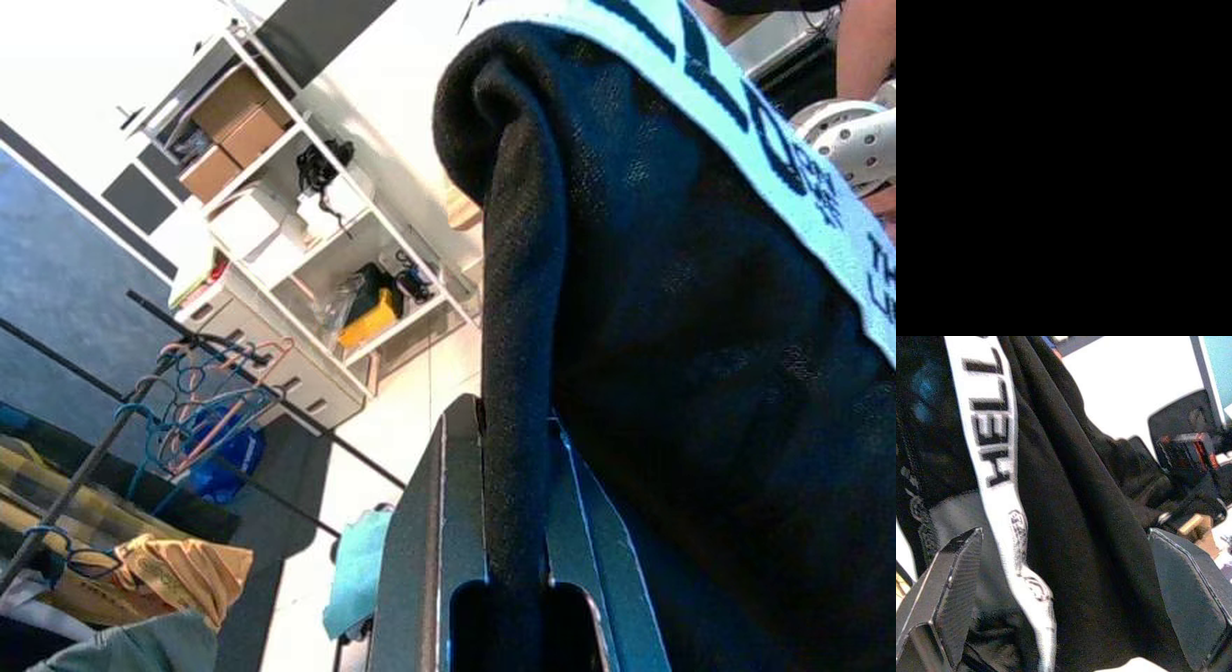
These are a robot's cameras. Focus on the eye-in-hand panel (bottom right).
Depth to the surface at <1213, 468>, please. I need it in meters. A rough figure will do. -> 1.19 m.
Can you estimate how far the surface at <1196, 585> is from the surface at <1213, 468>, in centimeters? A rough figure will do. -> 126 cm.
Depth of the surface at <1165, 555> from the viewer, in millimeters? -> 101 mm.
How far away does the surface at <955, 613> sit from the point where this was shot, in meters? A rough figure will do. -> 0.08 m.
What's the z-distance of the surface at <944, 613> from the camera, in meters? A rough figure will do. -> 0.07 m.
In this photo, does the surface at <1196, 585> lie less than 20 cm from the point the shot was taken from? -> Yep.
